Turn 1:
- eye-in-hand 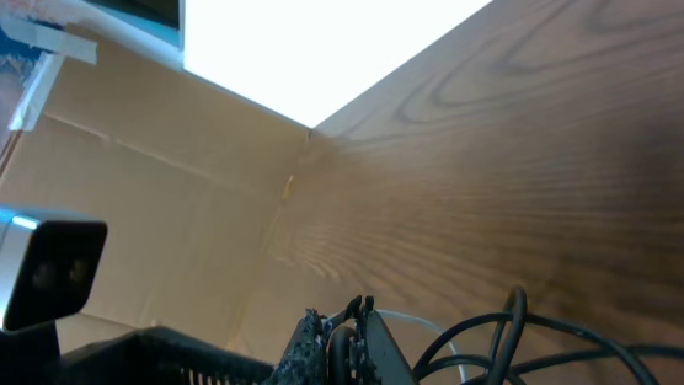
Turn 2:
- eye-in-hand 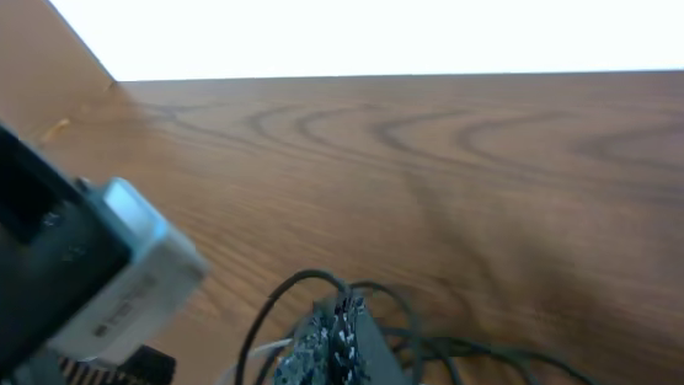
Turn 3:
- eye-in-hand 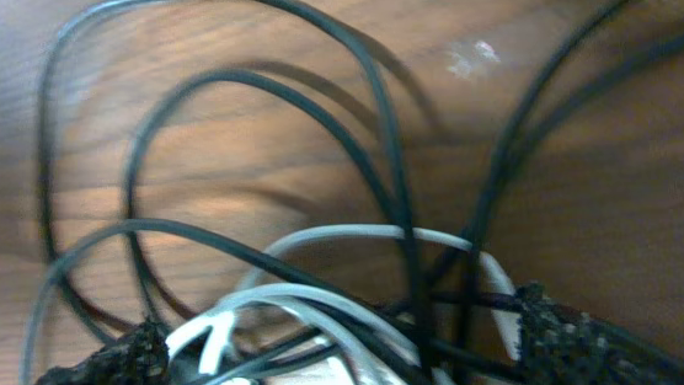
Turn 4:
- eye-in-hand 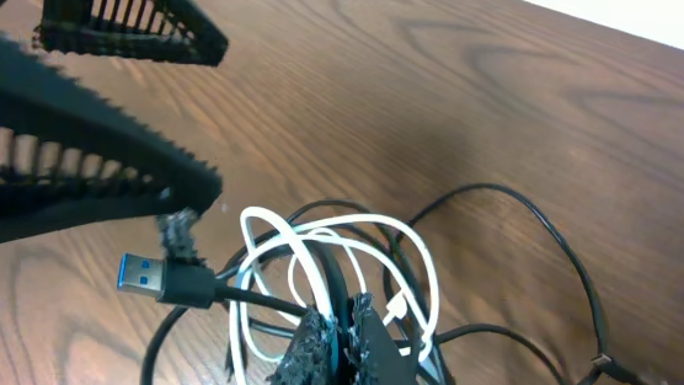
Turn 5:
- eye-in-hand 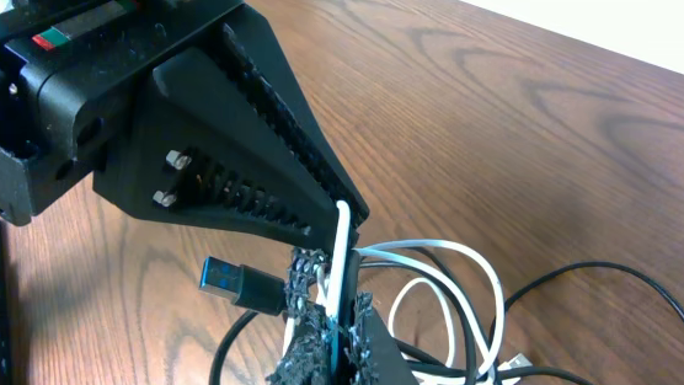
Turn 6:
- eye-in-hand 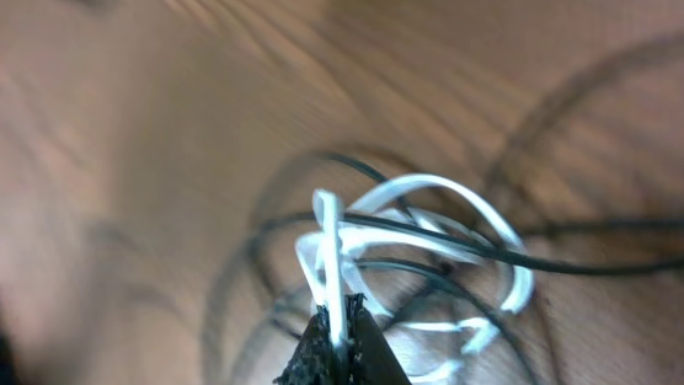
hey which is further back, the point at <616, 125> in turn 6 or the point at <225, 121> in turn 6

The point at <225, 121> in turn 6, by depth.

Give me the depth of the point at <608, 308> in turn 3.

Depth: 11 centimeters.

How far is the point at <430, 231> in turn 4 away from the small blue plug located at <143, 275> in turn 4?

It's about 25 centimeters.

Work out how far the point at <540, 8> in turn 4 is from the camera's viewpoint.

It's about 45 centimeters away.

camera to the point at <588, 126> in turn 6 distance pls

Maybe 18 centimeters.

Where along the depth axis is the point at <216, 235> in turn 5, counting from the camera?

The camera is 44 centimeters from the point at <216, 235> in turn 5.

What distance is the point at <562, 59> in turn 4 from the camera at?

Somewhere near 41 centimeters.

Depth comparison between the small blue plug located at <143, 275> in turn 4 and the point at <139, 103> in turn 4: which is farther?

Farther: the point at <139, 103> in turn 4

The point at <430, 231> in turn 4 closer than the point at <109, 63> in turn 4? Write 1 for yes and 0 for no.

1

